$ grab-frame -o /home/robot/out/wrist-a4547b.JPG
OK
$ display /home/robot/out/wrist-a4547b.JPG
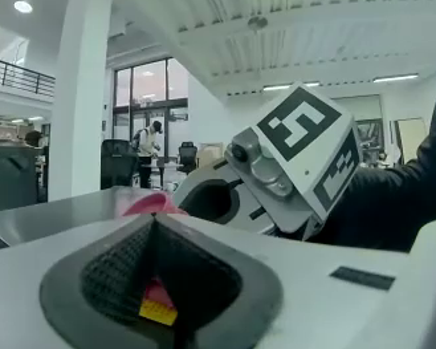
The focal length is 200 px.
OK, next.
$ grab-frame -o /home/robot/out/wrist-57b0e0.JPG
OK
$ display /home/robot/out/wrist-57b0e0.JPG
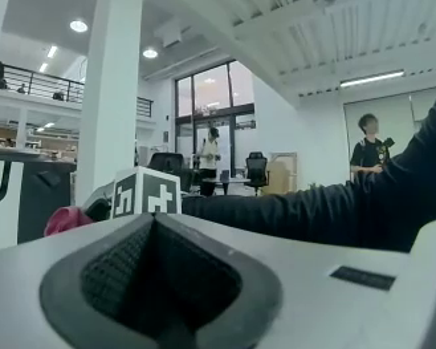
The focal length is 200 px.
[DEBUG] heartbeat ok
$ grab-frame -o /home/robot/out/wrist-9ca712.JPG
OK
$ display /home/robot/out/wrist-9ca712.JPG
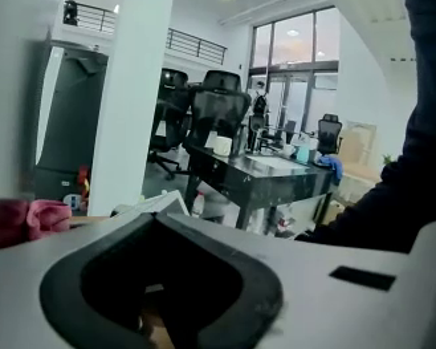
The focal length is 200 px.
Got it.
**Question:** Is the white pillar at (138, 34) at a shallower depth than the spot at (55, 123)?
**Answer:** Yes.

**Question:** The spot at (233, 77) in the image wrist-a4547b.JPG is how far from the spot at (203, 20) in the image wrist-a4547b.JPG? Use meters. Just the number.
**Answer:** 2.08

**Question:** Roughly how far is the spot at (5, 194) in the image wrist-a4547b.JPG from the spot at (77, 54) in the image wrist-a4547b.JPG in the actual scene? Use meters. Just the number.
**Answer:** 1.03

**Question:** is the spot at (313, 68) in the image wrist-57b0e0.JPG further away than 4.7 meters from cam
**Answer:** No.

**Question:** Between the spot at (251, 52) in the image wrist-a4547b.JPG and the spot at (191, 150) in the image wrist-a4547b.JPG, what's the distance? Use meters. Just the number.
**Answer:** 3.04

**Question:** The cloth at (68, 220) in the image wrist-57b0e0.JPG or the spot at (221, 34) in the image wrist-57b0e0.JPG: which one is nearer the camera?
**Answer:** cloth at (68, 220) in the image wrist-57b0e0.JPG

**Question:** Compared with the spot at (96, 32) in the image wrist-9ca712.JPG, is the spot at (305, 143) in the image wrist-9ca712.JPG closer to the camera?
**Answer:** Yes.

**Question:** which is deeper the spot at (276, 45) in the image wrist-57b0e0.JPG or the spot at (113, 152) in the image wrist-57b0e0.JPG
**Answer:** spot at (276, 45) in the image wrist-57b0e0.JPG

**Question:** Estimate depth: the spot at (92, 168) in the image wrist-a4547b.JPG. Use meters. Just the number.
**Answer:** 1.04

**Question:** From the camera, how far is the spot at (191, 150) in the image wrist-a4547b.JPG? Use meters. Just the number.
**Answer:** 5.46

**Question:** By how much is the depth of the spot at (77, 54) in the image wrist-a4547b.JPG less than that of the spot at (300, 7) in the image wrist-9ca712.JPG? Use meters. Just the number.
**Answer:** 3.95

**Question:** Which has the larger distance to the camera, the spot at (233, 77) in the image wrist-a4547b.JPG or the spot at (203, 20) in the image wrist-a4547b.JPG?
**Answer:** spot at (233, 77) in the image wrist-a4547b.JPG

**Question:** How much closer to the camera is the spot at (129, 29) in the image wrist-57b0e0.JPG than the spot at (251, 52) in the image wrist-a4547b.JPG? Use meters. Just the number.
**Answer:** 2.32

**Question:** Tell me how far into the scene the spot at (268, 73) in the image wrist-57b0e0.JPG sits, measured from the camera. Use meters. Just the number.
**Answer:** 3.13

